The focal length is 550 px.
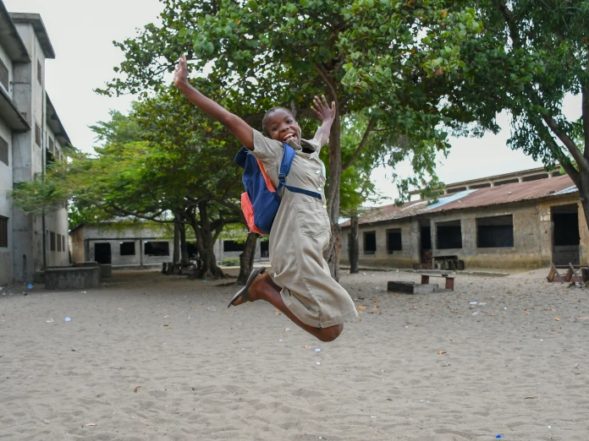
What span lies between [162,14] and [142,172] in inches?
196

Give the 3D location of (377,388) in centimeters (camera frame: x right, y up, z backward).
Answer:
(82, -166, -542)

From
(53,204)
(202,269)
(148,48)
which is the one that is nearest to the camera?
(148,48)

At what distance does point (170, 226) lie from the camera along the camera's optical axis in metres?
32.5

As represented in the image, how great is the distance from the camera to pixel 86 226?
36.2m

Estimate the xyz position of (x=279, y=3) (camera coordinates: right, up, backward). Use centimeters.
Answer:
(-25, 360, -911)

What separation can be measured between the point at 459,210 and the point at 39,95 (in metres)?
18.2

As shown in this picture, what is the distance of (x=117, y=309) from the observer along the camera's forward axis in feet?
39.5

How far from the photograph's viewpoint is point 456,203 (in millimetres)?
25037

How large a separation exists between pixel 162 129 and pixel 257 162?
10602mm

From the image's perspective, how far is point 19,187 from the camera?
19.5 metres

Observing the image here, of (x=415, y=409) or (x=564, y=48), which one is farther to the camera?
(x=564, y=48)

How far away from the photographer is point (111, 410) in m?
4.72

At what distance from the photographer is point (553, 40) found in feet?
40.9

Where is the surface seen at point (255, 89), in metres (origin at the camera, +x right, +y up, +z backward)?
(-0.82, 2.72, -11.43)

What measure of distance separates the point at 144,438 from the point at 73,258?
1516 inches

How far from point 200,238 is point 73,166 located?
5.96 m

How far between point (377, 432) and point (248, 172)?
2.29 metres

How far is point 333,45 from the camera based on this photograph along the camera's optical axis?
428 inches

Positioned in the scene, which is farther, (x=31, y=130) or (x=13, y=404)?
(x=31, y=130)

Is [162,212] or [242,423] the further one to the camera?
[162,212]

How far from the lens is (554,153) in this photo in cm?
1340

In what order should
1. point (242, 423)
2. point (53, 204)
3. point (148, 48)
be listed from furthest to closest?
1. point (53, 204)
2. point (148, 48)
3. point (242, 423)
